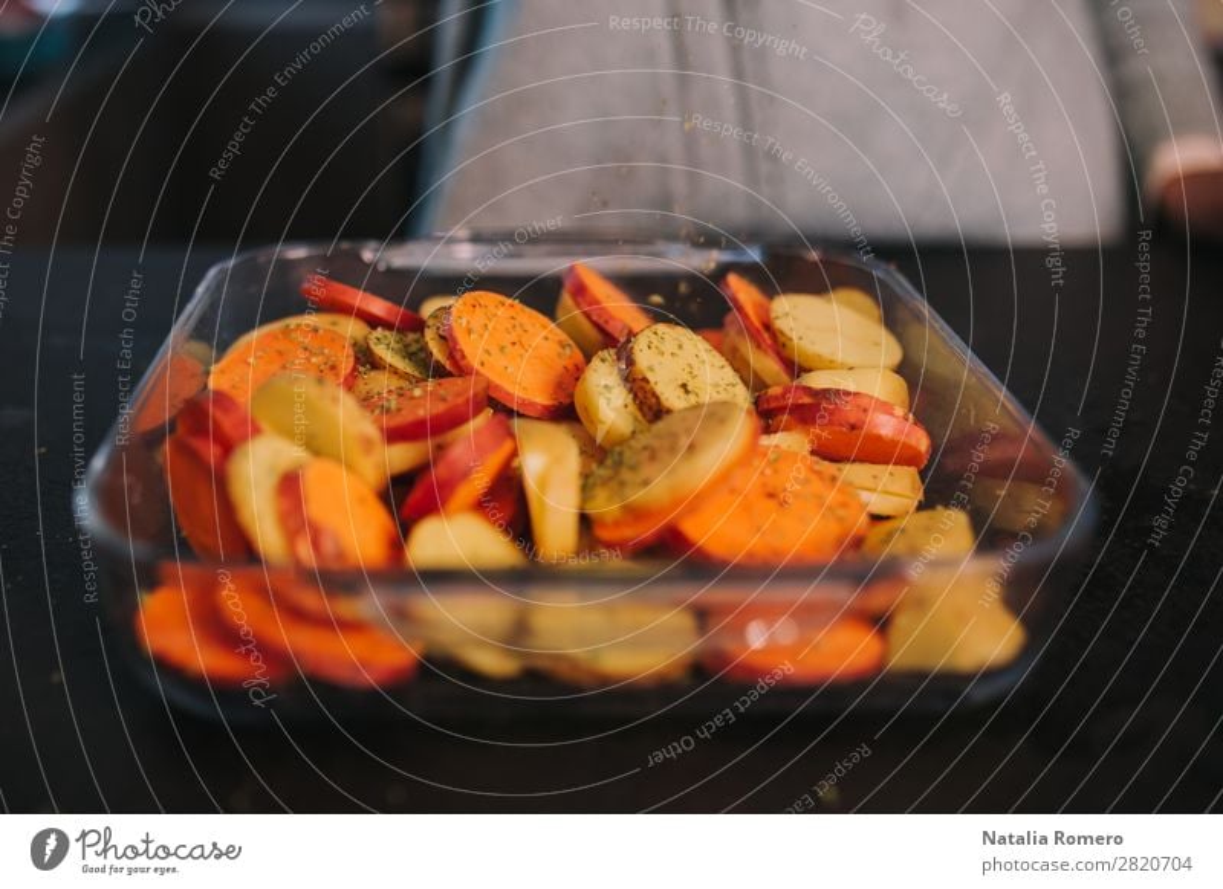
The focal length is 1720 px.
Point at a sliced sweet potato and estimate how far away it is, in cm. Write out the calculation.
Pixel: (774, 514)
Endpoints: (673, 526), (861, 504)
Size in the image = sqrt((861 - 673)^2 + (526 - 504)^2) = 189 px
Actual size: about 5.8 cm
Depth = focal length * actual size / size in the image = 1720 * 5.8 / 189 = 52.8 cm
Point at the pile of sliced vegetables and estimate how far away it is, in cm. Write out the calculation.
Pixel: (560, 478)
Endpoints: (168, 472), (963, 515)
Size in the image = sqrt((963 - 168)^2 + (515 - 472)^2) = 796 px
Actual size: about 25.0 cm
Depth = focal length * actual size / size in the image = 1720 * 25.0 / 796 = 54.0 cm
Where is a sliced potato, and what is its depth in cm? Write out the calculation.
Pixel: (670, 462)
Endpoints: (583, 507), (755, 416)
Size in the image = sqrt((755 - 583)^2 + (507 - 416)^2) = 195 px
Actual size: about 6.0 cm
Depth = focal length * actual size / size in the image = 1720 * 6.0 / 195 = 52.9 cm
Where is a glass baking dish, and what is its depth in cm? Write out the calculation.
Pixel: (684, 680)
Endpoints: (87, 489), (1089, 520)
Size in the image = sqrt((1089 - 87)^2 + (520 - 489)^2) = 1002 px
Actual size: about 30.7 cm
Depth = focal length * actual size / size in the image = 1720 * 30.7 / 1002 = 52.7 cm
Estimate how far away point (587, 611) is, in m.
0.490
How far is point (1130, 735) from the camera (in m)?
0.542
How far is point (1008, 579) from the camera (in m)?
0.499
